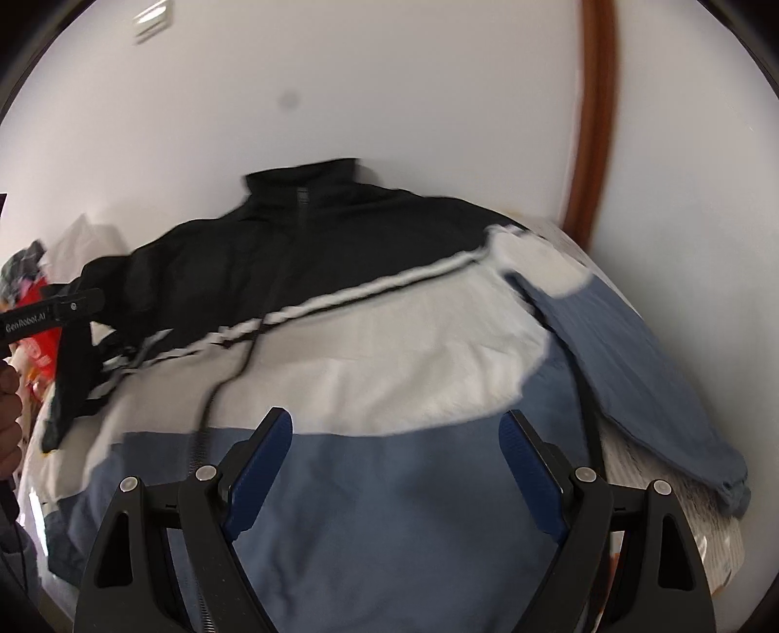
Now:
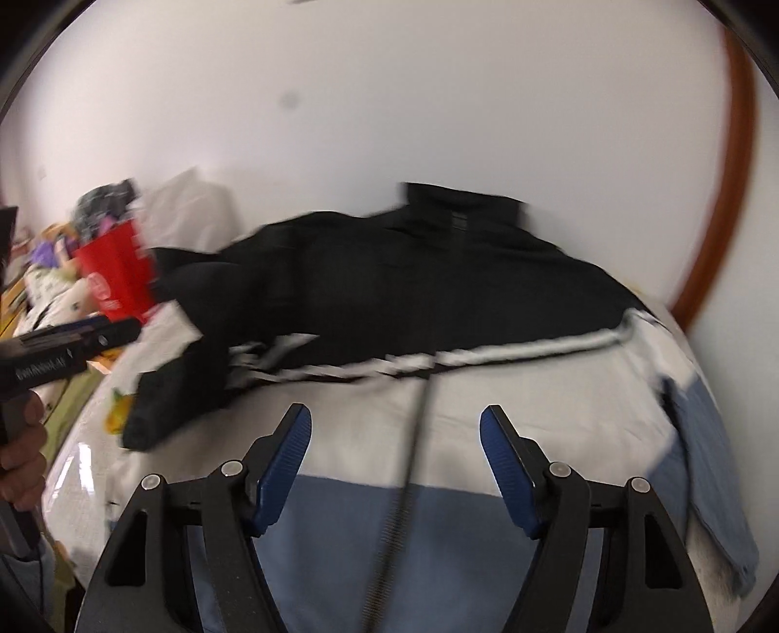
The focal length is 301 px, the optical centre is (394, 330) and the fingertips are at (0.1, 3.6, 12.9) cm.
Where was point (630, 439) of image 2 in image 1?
[491, 356]
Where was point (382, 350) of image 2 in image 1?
[218, 324]
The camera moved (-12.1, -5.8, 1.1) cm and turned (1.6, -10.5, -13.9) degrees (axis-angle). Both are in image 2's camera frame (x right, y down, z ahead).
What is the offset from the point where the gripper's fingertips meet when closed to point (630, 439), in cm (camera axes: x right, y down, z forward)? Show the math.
Same point in image 1: (491, 356)
Lens distortion: too large to triangulate
Depth by eye ~ 22.2 cm
Right of the camera ~ 24.2 cm
Down from the camera ~ 11.2 cm
Offset = (right, down, depth) - fingertips = (24.2, 11.2, 22.2) - (0.1, 3.6, 12.9) = (24.1, 7.6, 9.3) cm
Would closing now pinch that exact spot? no
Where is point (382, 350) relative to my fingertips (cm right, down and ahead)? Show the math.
Same point in image 1: (218, 324)
Lens distortion: too large to triangulate
Depth by eye ~ 31.3 cm
Right of the camera = (x - centre x) * depth / focal length = (382 - 394) * 31.3 / 301 = -1.2 cm
Down from the camera = (y - centre y) * depth / focal length = (350 - 330) * 31.3 / 301 = 2.1 cm
Offset = (right, down, depth) - fingertips = (-1.2, 2.1, 31.3) - (0.1, 3.6, 12.9) = (-1.3, -1.5, 18.4) cm
Would closing now pinch that exact spot? no
